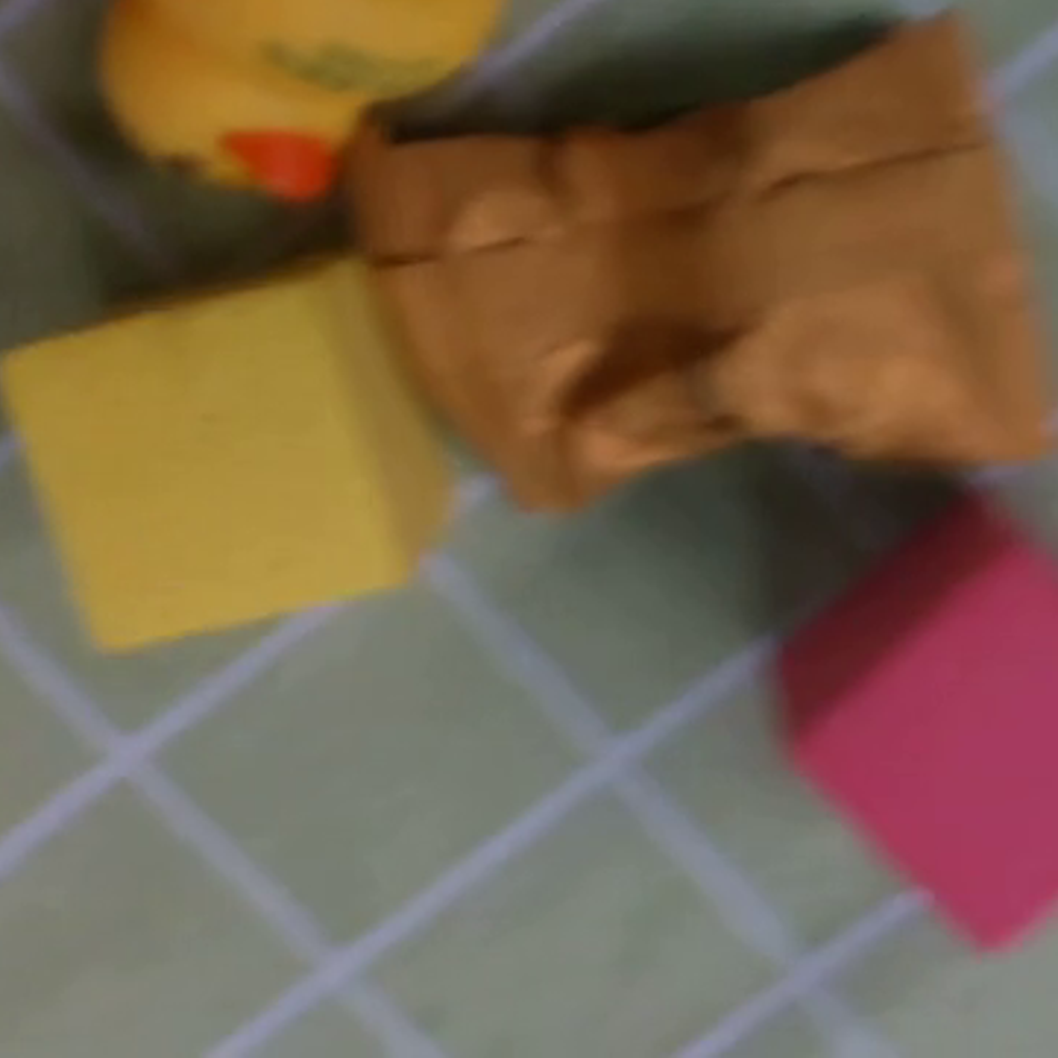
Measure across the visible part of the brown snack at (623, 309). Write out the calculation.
Real span ≈ 7.7 cm
Endpoints: (399, 354), (1017, 232)
Span in the image = √((1017 − 399)² + (354 − 232)²) = 630 px
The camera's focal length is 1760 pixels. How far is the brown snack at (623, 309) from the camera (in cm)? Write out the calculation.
Depth = focal length × real span / span in the image = 1760 × 7.7 / 630 = 21.5 cm
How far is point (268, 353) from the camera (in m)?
0.192
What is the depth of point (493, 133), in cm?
22.4
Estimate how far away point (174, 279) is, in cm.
22.7
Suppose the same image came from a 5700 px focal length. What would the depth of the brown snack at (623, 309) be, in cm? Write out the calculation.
Depth = focal length × real span / span in the image = 5700 × 7.7 / 630 = 69.7 cm
